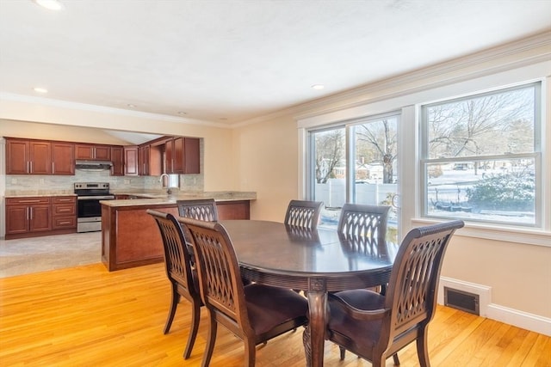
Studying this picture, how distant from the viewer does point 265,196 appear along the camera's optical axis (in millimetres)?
5113

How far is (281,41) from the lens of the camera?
2379mm

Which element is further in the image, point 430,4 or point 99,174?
point 99,174

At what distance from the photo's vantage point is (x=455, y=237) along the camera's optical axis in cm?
281

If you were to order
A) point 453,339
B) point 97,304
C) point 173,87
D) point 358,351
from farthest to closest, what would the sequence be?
point 173,87 > point 97,304 > point 453,339 > point 358,351

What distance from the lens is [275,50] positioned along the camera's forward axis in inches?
99.8

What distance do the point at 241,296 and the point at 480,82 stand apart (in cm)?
271

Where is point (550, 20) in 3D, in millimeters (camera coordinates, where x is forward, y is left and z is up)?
(2068, -1911, 1137)

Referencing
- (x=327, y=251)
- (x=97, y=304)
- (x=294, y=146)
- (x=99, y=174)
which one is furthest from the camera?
(x=99, y=174)

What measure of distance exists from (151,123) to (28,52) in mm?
2328

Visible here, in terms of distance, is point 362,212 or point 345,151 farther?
point 345,151

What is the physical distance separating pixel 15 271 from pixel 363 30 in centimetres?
493

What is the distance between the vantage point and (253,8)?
1.91 meters

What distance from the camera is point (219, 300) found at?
1683 mm

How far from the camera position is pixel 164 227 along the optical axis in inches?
83.2

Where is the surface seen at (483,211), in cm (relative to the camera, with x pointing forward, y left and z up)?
(273, -190, -25)

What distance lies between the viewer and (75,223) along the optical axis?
21.8ft

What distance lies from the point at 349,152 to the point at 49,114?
405 cm

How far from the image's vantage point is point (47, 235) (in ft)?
20.7

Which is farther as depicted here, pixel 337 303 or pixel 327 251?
pixel 327 251

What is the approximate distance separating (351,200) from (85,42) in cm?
323

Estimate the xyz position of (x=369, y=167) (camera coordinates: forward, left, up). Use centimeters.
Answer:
(368, -116, 20)

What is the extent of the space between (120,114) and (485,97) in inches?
183
